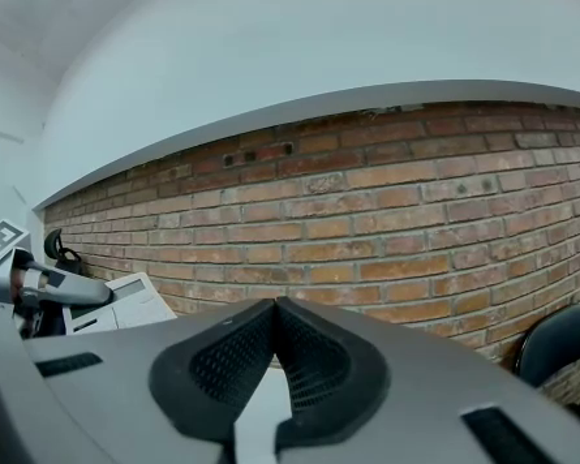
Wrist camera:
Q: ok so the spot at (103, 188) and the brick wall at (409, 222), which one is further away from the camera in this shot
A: the spot at (103, 188)
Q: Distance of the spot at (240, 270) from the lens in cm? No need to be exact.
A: approx. 57 cm
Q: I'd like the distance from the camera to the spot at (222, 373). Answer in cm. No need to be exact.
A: approx. 7 cm
